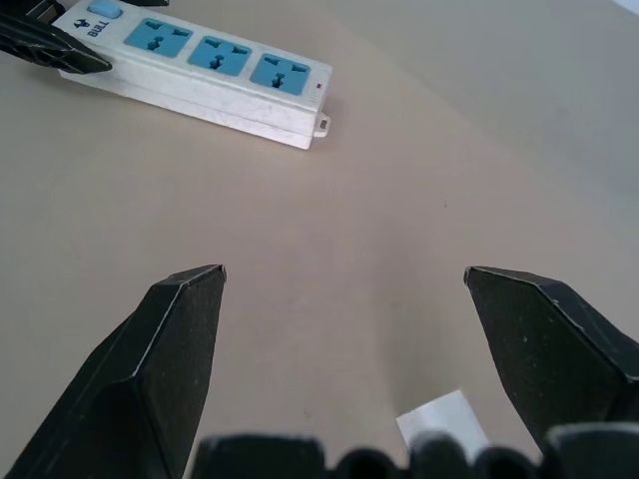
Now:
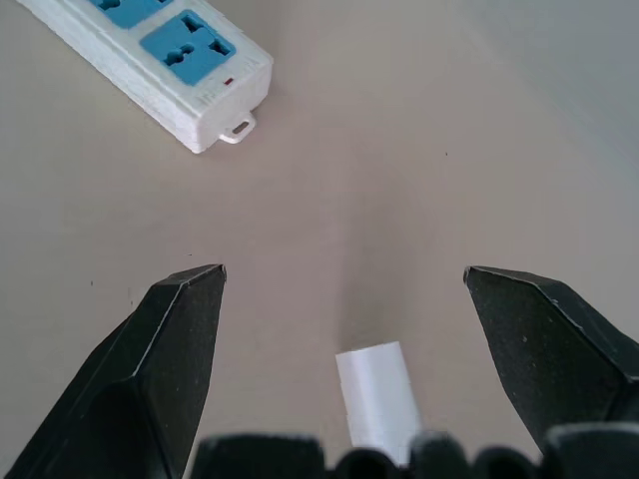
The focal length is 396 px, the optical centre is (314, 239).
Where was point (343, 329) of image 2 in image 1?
[405, 388]
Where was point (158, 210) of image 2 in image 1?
hidden
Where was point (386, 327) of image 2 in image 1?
[444, 379]
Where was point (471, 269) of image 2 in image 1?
on the gripper
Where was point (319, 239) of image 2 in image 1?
[362, 304]
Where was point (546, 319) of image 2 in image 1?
on the gripper
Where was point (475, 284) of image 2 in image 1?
on the gripper
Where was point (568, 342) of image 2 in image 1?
on the gripper
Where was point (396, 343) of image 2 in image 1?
[459, 393]
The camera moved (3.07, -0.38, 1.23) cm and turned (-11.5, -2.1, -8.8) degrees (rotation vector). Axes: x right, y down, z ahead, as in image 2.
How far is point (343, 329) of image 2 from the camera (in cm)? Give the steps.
In image 1: (405, 388)
Lens distortion: small
With the camera's turn undone = (405, 388) rotated by (11.5, 2.1, 8.8) degrees = (398, 316)
Disparity in x = 398 - 343 = 55 px
Pixels from centre = 398 - 314 = 84 px
Depth = (focal length · move right - pixels from centre · move ahead) / disparity = (396 · 3.07 - 84 · 1.23) / 55 = (1215.72 - 103.32) / 55 = 1112.4 / 55 = 20.2 cm
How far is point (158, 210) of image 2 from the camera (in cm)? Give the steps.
In image 1: hidden, so can't triangulate
Depth ≈ 19.9 cm
